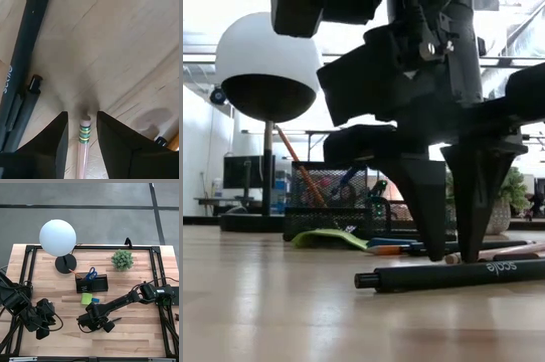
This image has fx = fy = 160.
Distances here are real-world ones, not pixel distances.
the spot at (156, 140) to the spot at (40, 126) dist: 86 millimetres
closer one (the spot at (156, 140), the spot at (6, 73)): the spot at (6, 73)
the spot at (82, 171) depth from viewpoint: 132 millimetres
